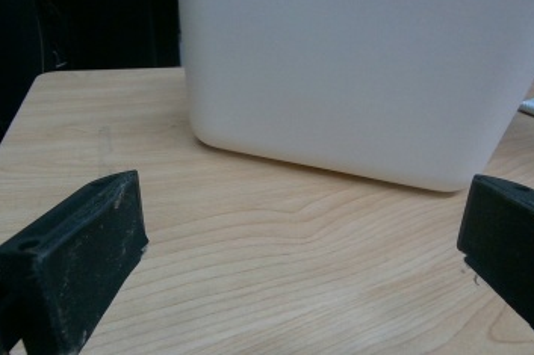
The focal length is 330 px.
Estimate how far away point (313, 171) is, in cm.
27.8
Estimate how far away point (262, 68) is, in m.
0.230
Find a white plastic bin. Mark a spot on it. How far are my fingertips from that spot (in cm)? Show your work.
Where the fingertips would meet: at (298, 196), depth ≈ 11.4 cm
White plastic bin: at (360, 83), depth ≈ 22.0 cm
Ahead = object depth − fingertip depth = 22.0 − 11.4 = 10.6 cm
Right of the fingertips ≈ 5.1 cm
Down from the fingertips ≈ -6.8 cm
Straight-line distance = √(ahead² + right² + down²) = √(10.6² + 5.1² + (-6.8)²) = 13.6 cm
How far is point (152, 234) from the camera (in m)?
0.203
